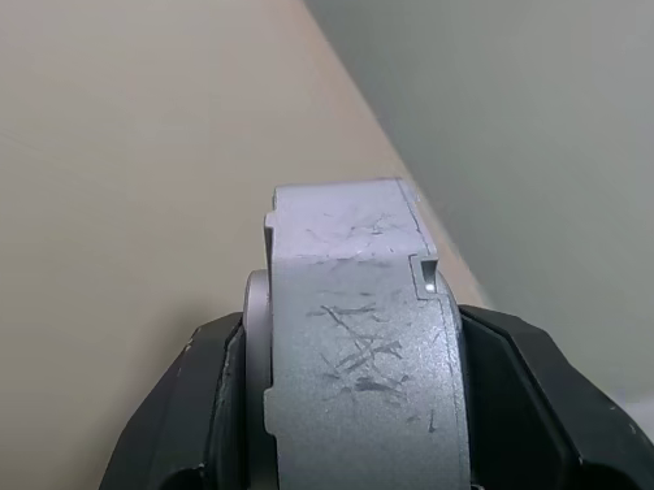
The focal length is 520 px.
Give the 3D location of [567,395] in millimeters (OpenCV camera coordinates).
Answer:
(31, 20, 68)

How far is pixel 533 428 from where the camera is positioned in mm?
67

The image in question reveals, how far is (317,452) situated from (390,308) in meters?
0.03

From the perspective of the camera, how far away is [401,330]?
0.08 m

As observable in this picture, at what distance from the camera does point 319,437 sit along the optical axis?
7.3cm

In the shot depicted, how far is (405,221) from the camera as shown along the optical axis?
0.330ft

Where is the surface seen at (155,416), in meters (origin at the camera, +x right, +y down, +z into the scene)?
(-0.023, 0.023, 0.066)

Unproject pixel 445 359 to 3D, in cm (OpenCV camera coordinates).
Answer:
(1.8, 1.8, 7.9)

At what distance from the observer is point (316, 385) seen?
0.08 meters

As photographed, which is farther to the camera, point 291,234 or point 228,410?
point 291,234

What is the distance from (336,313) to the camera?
0.08m

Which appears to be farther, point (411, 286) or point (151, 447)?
point (411, 286)

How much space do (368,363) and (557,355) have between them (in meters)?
0.03

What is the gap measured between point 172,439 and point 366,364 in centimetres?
3.0

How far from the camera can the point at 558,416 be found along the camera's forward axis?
0.213 ft

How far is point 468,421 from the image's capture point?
0.259ft

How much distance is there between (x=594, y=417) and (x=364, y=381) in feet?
0.10

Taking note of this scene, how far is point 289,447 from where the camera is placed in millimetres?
73

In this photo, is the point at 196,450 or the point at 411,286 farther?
the point at 411,286

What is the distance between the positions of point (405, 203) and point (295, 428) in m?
0.05
